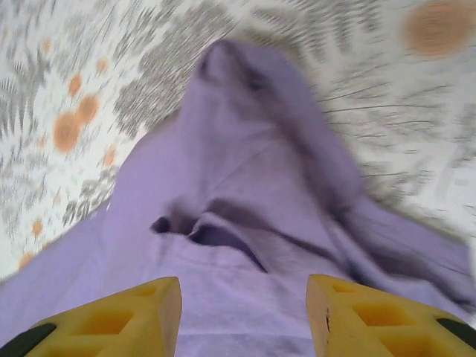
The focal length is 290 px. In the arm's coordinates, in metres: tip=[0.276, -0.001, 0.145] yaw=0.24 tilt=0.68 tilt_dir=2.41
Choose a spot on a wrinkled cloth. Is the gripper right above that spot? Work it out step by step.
Wrinkled cloth: pixel (255, 190)
Where the gripper would land: (307, 248)
Gap right in the picture ≈ -0.035 m
Gap up in the picture ≈ 0.039 m
Picture right, in the arm's axes = (cos(yaw), sin(yaw)) = (cos(0.24), sin(0.24)) = (0.971, 0.238)
Picture up, in the arm's axes = (-sin(yaw), cos(yaw)) = (-0.238, 0.971)
Move = gap right × picture right + gap up × picture up = -0.035 × (0.971, 0.238) + 0.039 × (-0.238, 0.971) = (-0.043, 0.030) m
Target = tip + move = (0.276, -0.001) + (-0.043, 0.030) = (0.233, 0.029) m
Length of the move = √((-0.043)² + 0.030²) = 0.052 m
Lined up (within 0.02 m)? 0.052 ≥ 0.02, so no
